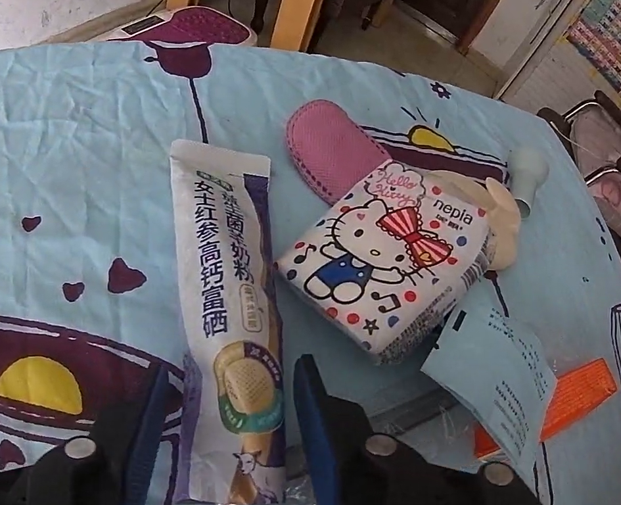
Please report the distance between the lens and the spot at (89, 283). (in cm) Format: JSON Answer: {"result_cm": 13.0}
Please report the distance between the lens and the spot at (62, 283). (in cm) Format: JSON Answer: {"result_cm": 12.6}
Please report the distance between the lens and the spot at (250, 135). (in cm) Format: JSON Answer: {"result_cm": 19.6}
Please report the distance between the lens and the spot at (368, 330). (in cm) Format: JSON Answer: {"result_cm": 12.9}
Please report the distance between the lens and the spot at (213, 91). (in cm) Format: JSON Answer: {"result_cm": 20.3}
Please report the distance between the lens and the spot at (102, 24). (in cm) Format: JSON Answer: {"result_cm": 124.3}
